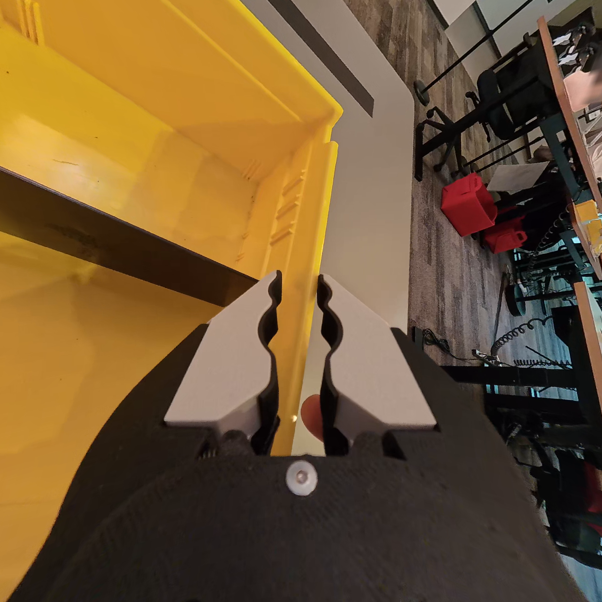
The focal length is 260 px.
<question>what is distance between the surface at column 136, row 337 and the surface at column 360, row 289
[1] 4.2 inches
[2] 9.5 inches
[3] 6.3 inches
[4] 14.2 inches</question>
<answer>2</answer>
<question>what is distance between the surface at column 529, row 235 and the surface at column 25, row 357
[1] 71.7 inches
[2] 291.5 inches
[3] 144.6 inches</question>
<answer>3</answer>
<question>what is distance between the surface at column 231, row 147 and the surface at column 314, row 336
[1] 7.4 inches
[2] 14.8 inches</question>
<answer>1</answer>
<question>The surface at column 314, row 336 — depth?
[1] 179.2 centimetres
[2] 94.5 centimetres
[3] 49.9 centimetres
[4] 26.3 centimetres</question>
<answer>4</answer>
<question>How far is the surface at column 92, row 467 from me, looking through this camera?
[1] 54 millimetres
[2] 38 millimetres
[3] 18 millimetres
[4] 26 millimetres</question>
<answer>1</answer>
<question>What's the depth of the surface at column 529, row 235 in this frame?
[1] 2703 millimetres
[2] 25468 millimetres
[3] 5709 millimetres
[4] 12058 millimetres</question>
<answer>1</answer>
